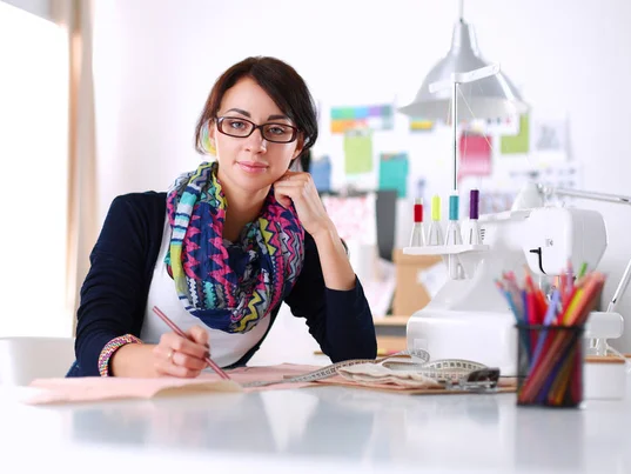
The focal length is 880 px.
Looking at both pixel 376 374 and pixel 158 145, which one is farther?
pixel 158 145

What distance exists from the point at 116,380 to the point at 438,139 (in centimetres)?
359

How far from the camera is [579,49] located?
434 centimetres

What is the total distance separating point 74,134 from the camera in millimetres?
4498

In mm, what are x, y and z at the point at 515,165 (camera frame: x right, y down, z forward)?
(1002, -359, 4428)

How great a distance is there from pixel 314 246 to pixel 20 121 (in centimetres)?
265

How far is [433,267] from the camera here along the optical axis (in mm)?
4122

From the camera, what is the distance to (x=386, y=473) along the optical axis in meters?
0.61

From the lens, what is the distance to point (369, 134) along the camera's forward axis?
4587 millimetres

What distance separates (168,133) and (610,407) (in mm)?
4115

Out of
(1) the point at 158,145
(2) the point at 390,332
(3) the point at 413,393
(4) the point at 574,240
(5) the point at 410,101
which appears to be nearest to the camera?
(3) the point at 413,393

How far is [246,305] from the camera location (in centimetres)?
172

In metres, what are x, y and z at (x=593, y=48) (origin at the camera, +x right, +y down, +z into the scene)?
(1.37, -0.92, 4.33)

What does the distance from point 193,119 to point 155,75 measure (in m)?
0.34

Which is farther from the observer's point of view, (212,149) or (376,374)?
(212,149)

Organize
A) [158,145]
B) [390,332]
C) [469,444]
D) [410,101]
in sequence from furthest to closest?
[158,145] > [390,332] > [410,101] > [469,444]

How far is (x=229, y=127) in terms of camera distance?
1.69 meters

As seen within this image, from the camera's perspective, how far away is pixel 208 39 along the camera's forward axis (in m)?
4.84

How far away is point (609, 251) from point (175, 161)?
231cm

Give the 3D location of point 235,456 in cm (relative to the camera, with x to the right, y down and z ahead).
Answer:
(-6, 16, 65)

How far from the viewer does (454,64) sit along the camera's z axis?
97.1 inches

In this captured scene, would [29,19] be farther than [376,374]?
Yes

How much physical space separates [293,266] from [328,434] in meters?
1.07
